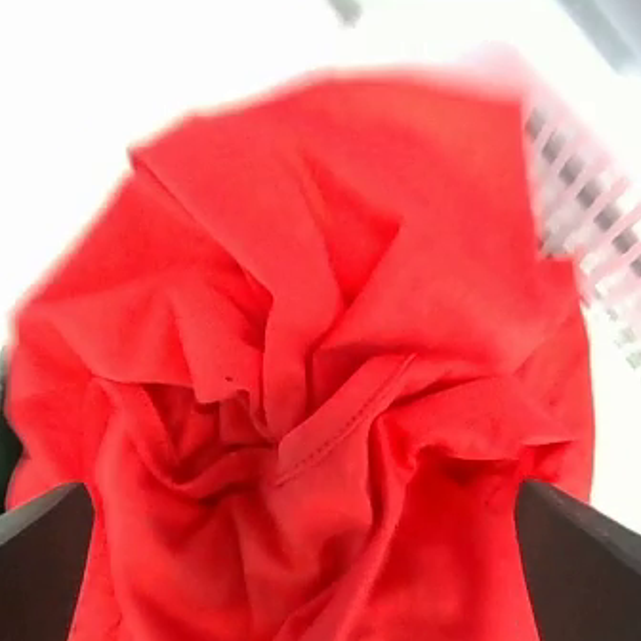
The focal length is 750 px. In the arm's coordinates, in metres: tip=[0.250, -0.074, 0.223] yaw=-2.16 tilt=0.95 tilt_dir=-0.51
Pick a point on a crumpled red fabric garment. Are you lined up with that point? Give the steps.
Crumpled red fabric garment: at (325, 521)
Going straight down, the gripper lands at: (327, 493)
Gap right in the picture ≈ -0.001 m
Gap up in the picture ≈ -0.008 m
Picture right, in the arm's axes = (cos(yaw), sin(yaw)) = (cos(-2.16), sin(-2.16)) = (-0.556, -0.831)
Picture up, in the arm's axes = (-sin(yaw), cos(yaw)) = (0.831, -0.556)
Move = gap right * picture right + gap up * picture up = -0.001 * (-0.556, -0.831) + (-0.008) * (0.831, -0.556) = (-0.006, 0.005) m
Goal = tip + move = (0.250, -0.074) + (-0.006, 0.005) = (0.244, -0.069) m
Length of the move = sqrt((-0.006)^2 + 0.005^2) = 0.008 m
Lined up (within 0.02 m)? 0.008 < 0.02, so yes
